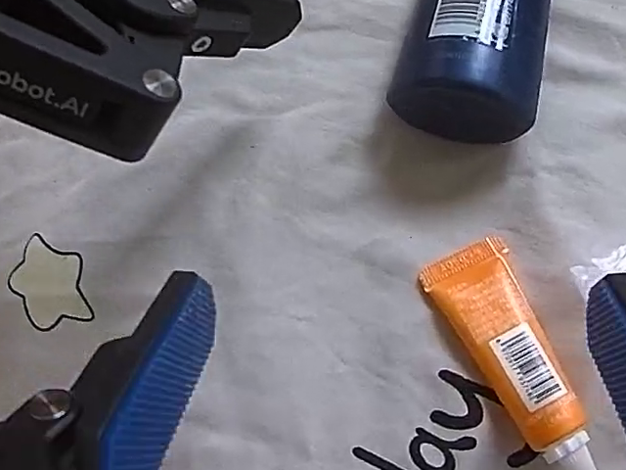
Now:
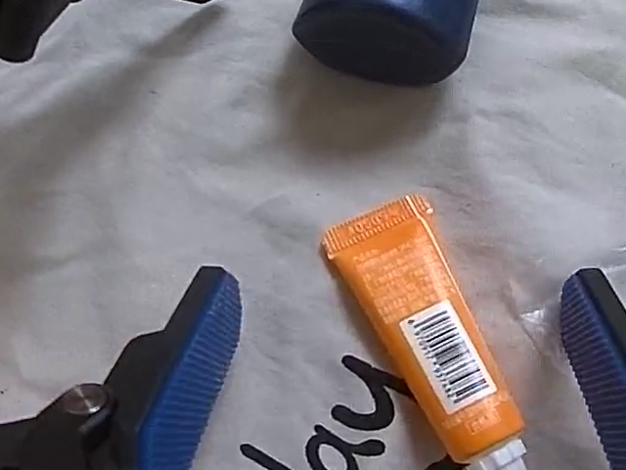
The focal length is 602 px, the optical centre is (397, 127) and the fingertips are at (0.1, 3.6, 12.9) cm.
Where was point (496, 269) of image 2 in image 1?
[561, 296]
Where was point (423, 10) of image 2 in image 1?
[501, 86]
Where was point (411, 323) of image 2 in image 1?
[498, 342]
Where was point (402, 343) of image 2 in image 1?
[491, 358]
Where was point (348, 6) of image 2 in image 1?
[440, 84]
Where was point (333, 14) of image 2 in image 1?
[426, 89]
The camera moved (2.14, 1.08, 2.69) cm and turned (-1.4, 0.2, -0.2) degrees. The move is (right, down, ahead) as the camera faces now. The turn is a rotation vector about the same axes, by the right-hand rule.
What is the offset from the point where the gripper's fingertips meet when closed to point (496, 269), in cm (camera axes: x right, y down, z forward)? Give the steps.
In image 1: (561, 296)
Lens distortion: too large to triangulate
Depth by eye ≈ 12.5 cm
Right of the camera = (x − centre x) × depth / focal length = (496 − 397) × 12.5 / 602 = 2.1 cm
Down from the camera = (y − centre y) × depth / focal length = (269 − 127) × 12.5 / 602 = 2.9 cm
Offset = (right, down, depth) − fingertips = (2.1, 2.9, 12.5) − (0.1, 3.6, 12.9) = (2.0, -0.7, -0.4) cm
Between the fingers? maybe
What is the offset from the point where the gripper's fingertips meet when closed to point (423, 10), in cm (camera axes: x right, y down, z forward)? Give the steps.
In image 1: (501, 86)
Lens distortion: small
Corrected for the turn = (501, 86) rotated by (1.4, -0.2, 0.2) degrees = (499, 72)
Shift in x = 499 − 423 = 76 px
Pixels from centre = 499 − 397 = 102 px
Depth = (focal length × move right − pixels from centre × move ahead) / shift = (602 × 2.14 − 102 × 2.69) / 76 = (1288.28 − 274.38) / 76 = 1013.9 / 76 = 13.3 cm
Right of the camera = (x − centre x) × depth / focal length = (423 − 397) × 13.3 / 602 = 0.6 cm
Down from the camera = (y − centre y) × depth / focal length = (10 − 127) × 13.3 / 602 = -2.6 cm
Offset = (right, down, depth) − fingertips = (0.6, -2.6, 13.3) − (0.1, 3.6, 12.9) = (0.5, -6.2, 0.4) cm
Between the fingers? no
